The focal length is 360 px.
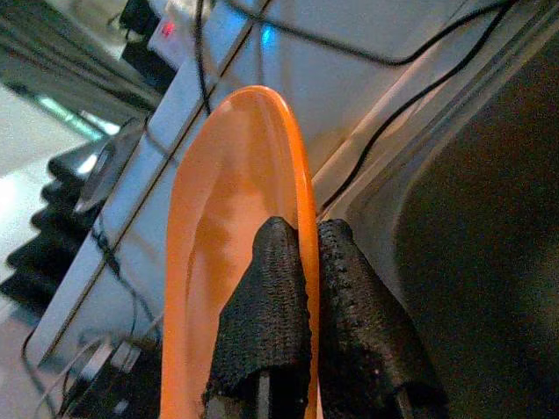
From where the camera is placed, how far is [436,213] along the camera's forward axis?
29.5cm

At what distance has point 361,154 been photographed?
16.04 inches

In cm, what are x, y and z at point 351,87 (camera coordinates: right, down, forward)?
(7.8, -13.4, 38.4)

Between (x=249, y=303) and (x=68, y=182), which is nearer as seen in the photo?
(x=249, y=303)

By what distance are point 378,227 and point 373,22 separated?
0.207 m

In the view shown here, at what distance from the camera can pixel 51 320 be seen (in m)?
0.603

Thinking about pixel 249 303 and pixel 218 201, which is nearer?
pixel 249 303

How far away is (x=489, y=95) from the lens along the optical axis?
0.937ft

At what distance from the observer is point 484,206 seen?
0.299 meters

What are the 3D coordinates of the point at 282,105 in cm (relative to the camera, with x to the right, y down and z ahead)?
(0.1, -3.3, 11.1)

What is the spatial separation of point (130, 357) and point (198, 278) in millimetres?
429

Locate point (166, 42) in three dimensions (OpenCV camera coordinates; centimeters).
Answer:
(-13.7, -20.3, 42.5)

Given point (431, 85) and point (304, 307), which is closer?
point (304, 307)

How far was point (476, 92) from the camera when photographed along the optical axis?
299 millimetres

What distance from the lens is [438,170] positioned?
11.90 inches

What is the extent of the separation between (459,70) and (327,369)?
0.364 m

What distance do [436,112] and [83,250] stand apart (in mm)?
497

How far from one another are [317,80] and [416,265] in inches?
8.89

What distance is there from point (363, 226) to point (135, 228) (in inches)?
12.84

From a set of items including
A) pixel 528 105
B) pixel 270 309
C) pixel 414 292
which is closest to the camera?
pixel 270 309

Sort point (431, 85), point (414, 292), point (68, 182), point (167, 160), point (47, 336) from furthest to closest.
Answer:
point (47, 336)
point (68, 182)
point (167, 160)
point (431, 85)
point (414, 292)

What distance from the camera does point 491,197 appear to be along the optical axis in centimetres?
29.9

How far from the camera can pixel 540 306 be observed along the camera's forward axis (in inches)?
11.21
